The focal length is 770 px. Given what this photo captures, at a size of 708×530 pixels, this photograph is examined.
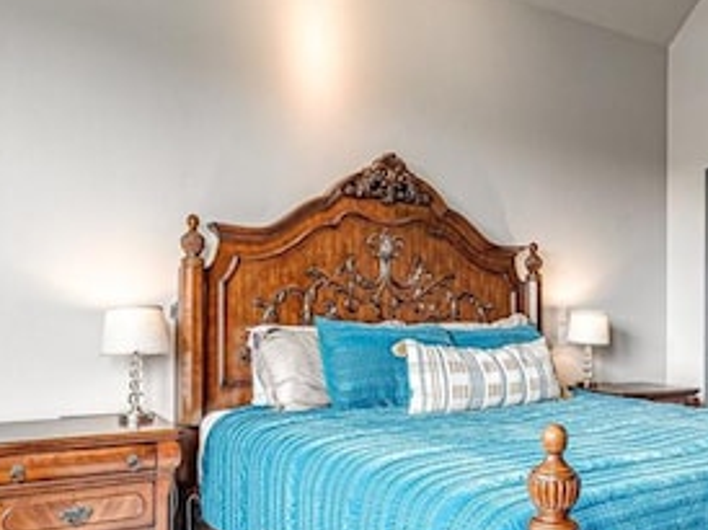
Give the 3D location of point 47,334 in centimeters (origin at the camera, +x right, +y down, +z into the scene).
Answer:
(-131, 32, 348)

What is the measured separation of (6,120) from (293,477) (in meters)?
2.03

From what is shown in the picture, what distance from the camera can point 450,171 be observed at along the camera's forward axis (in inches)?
182

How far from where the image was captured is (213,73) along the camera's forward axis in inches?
155

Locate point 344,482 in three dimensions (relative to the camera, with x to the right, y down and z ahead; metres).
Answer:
(-0.02, 0.66, 2.29)

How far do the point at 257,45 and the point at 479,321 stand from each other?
6.42 ft

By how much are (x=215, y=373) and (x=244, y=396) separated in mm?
179

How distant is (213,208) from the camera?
3.89 metres

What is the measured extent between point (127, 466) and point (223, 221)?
1337mm

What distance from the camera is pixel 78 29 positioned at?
144 inches

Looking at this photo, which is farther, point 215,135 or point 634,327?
point 634,327

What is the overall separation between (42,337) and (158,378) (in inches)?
21.1

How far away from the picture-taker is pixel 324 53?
167 inches

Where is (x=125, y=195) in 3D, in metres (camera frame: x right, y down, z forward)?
(-1.03, -0.31, 3.69)

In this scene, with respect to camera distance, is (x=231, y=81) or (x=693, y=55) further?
(x=693, y=55)

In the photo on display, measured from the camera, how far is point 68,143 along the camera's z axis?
3.59 meters

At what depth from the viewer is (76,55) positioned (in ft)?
11.9

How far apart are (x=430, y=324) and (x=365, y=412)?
105 cm

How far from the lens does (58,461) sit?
292 cm

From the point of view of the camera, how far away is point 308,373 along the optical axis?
3472 mm

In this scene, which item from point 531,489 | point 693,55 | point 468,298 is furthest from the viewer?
point 693,55

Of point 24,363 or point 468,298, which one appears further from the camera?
point 468,298

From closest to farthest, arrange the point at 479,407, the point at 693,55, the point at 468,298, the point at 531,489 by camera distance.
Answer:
the point at 531,489, the point at 479,407, the point at 468,298, the point at 693,55
